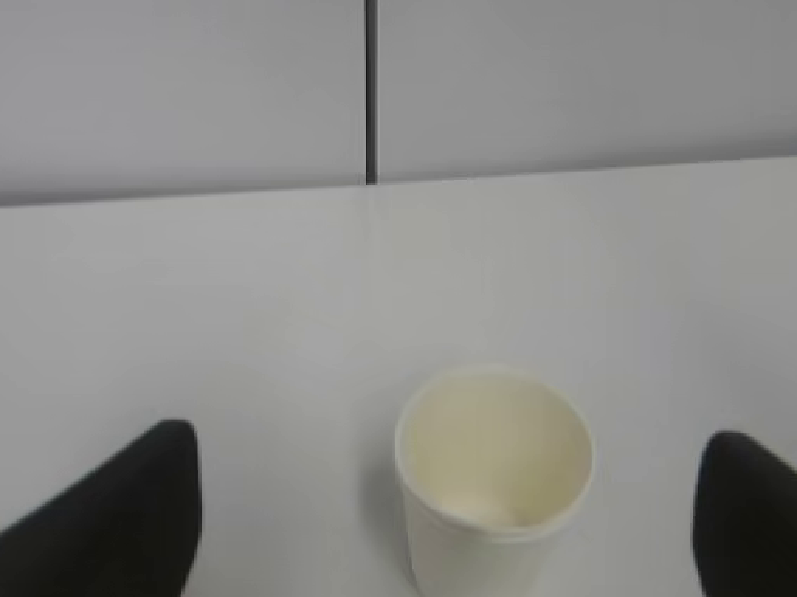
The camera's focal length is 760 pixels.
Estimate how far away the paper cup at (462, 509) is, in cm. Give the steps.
True size ≈ 8.9 cm
Opposite edges: (419, 588), (534, 380)
Size in the image = √((534 − 419)² + (588 − 380)²) = 238 px
Distance from the camera = focal length × true size / size in the image = 760 × 8.9 / 238 = 28.4 cm
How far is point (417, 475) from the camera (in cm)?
29.3
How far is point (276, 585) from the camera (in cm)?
30.2
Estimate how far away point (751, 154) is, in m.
0.62
